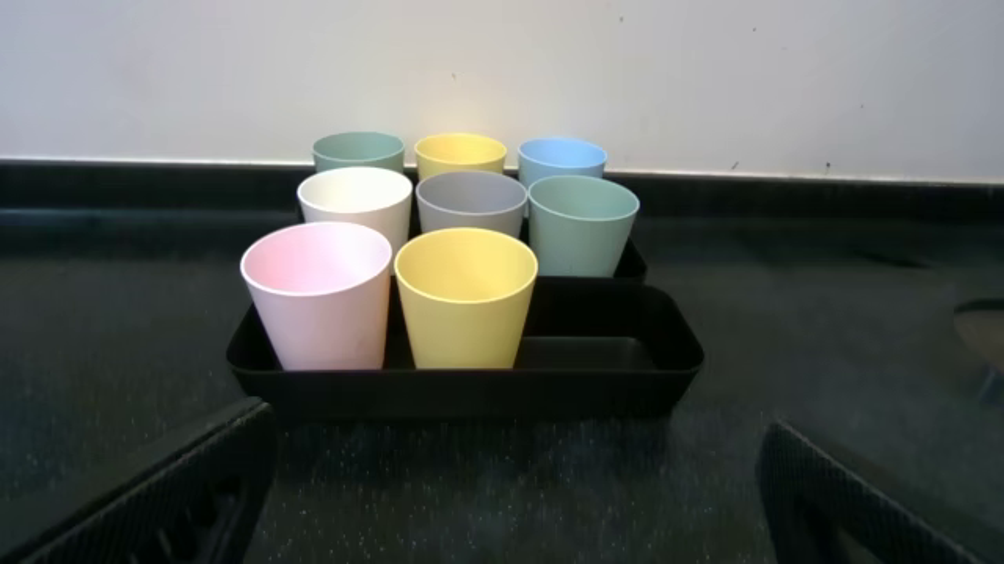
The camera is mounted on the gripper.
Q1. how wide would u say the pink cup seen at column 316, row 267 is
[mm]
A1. around 65 millimetres

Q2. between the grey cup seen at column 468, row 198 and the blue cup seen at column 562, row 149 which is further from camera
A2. the blue cup

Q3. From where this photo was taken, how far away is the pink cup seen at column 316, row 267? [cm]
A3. around 29.6 centimetres

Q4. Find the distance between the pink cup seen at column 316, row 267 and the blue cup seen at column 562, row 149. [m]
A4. around 0.248 metres

